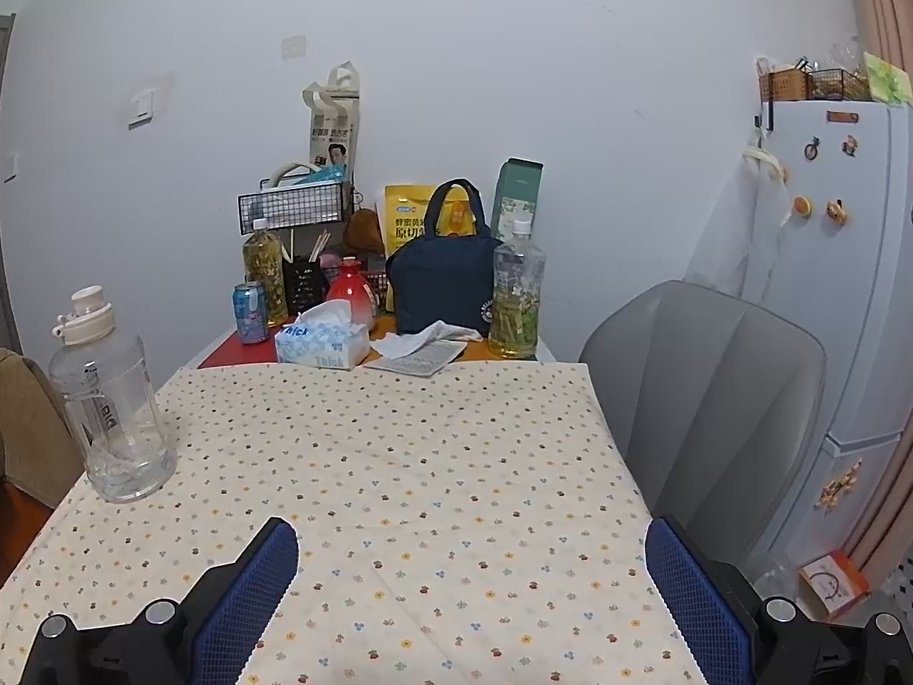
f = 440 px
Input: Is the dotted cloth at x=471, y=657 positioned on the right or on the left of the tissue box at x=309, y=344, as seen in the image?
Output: Right.
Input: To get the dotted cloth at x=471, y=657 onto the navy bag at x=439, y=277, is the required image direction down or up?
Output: Up.
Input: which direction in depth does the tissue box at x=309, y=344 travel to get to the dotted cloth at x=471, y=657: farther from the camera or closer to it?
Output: Closer.
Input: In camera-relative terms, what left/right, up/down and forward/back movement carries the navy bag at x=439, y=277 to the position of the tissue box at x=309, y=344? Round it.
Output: Left by 20 cm, down by 13 cm, back by 11 cm.
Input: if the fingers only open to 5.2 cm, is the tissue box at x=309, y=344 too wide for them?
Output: Yes.
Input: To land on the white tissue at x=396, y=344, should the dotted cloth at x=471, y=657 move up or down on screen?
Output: Up.
